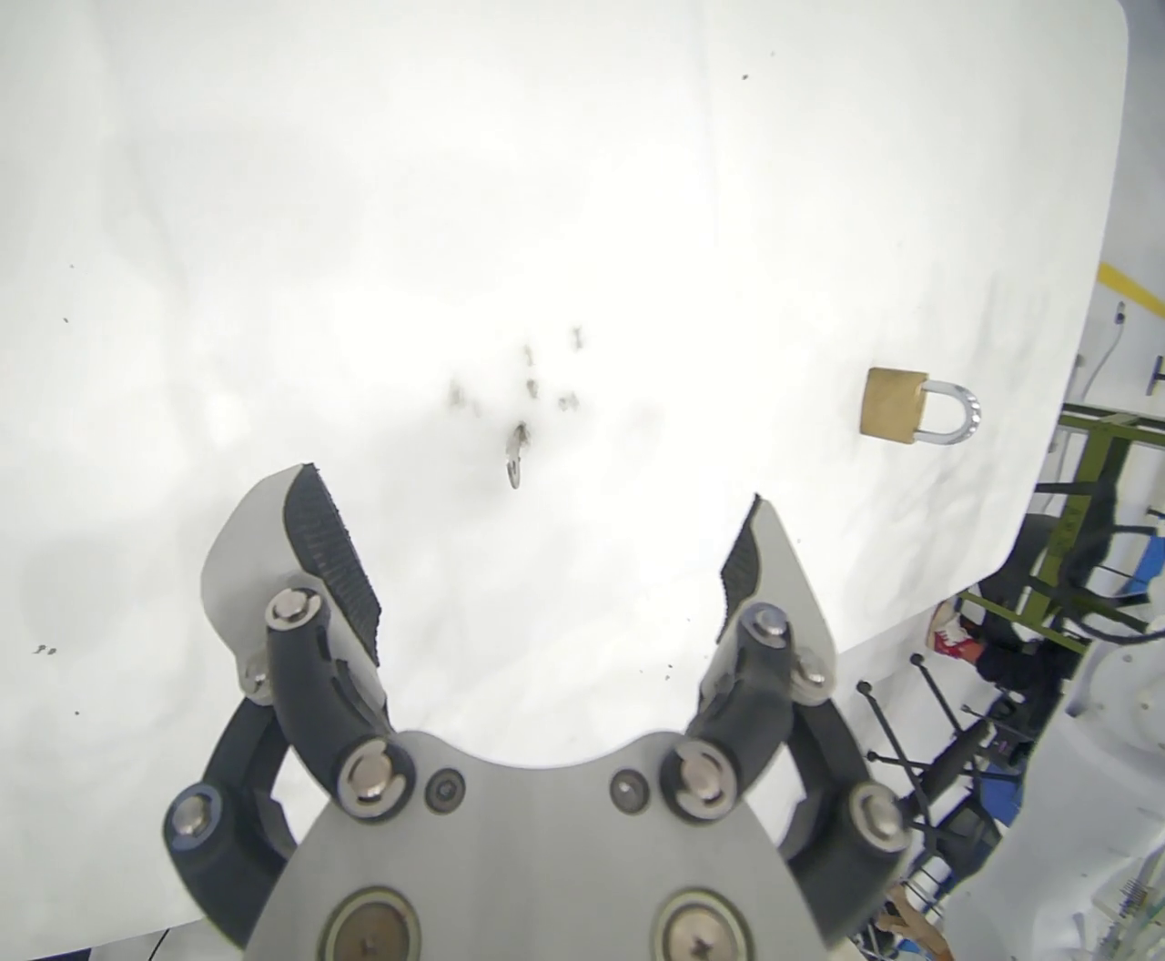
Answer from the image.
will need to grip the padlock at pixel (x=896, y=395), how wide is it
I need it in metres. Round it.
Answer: Approx. 0.04 metres.
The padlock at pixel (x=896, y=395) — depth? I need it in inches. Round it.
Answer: Approx. 10 inches.
